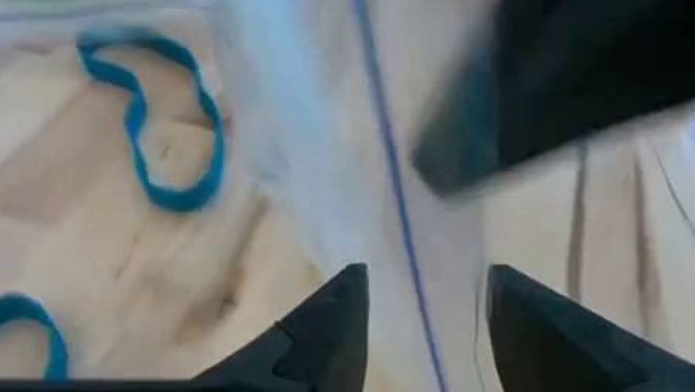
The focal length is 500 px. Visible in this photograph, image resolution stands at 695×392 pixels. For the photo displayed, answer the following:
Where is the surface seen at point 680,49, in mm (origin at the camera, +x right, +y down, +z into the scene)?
(66, -29, 95)

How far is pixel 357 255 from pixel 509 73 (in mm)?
139

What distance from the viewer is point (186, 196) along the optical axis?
236 mm

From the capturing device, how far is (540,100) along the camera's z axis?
0.308 feet

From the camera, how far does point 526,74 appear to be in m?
0.094

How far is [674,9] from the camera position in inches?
3.45

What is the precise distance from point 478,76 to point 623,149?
0.784ft

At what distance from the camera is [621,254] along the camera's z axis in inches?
9.29

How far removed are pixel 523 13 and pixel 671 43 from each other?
0.029m

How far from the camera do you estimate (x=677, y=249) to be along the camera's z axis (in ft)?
0.788

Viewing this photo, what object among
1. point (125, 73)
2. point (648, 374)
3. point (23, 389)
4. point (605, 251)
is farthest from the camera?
point (125, 73)

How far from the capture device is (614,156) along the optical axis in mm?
288

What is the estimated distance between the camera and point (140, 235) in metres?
0.221

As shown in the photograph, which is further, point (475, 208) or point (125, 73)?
point (125, 73)

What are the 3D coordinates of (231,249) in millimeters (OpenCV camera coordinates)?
(-50, 24, 221)

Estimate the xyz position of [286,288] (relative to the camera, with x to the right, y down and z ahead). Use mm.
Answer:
(-25, 39, 209)

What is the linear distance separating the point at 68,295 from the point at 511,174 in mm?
177

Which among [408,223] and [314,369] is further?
[408,223]

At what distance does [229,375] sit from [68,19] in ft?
1.138

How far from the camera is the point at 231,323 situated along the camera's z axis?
196 millimetres

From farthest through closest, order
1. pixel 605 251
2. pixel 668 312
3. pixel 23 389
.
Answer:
1. pixel 605 251
2. pixel 668 312
3. pixel 23 389

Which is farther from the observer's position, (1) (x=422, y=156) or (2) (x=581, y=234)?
(2) (x=581, y=234)

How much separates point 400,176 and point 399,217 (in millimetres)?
28
